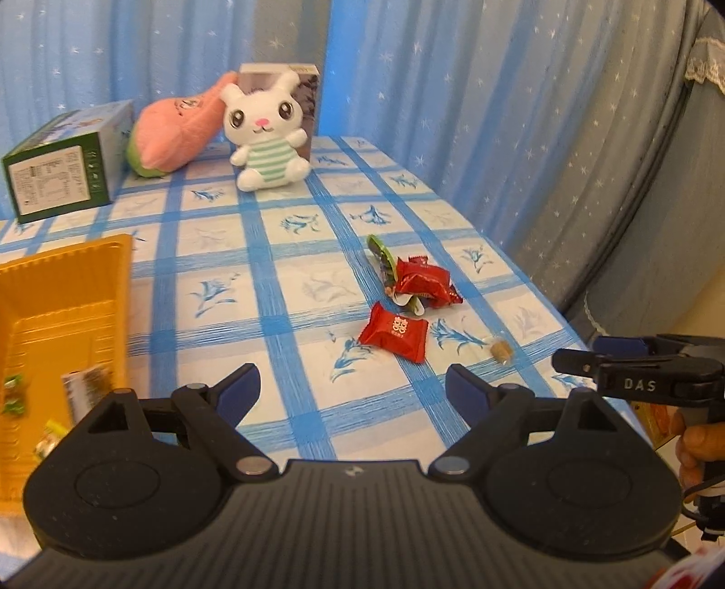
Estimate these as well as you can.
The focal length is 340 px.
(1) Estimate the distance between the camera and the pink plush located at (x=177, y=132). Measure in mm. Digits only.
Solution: 463
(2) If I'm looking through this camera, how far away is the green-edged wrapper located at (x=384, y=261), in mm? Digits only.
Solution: 391
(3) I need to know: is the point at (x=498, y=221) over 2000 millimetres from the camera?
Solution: no
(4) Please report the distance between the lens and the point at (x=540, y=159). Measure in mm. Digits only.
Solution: 882
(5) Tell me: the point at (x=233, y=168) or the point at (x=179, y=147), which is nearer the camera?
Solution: point at (x=179, y=147)
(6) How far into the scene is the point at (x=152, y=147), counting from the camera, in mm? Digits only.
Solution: 437
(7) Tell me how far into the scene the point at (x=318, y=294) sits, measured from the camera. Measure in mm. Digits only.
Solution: 369
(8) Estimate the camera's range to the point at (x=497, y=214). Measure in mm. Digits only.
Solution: 1026
